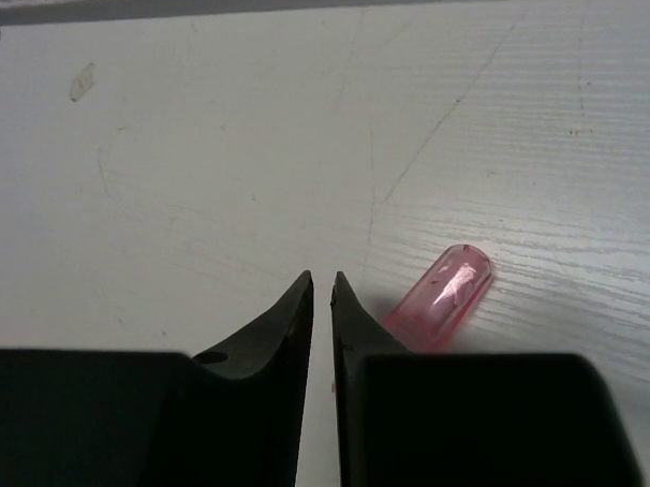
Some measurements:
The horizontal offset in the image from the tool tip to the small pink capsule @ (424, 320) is 1.6 inches right.
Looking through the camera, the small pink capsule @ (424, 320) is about 6.6 inches away.
